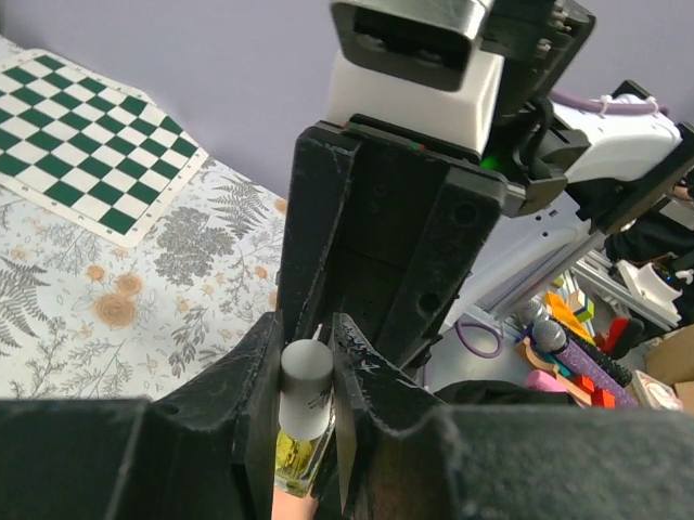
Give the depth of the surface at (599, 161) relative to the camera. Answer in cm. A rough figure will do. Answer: Roughly 37 cm.
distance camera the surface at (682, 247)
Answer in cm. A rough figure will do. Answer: Its depth is about 133 cm.
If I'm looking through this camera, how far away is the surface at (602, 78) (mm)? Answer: It's roughly 649 mm from the lens.
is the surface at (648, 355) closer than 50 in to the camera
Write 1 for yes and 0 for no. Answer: 0
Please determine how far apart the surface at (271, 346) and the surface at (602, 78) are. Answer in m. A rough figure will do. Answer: It's about 0.70 m.
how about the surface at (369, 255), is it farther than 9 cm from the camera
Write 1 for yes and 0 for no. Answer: 1
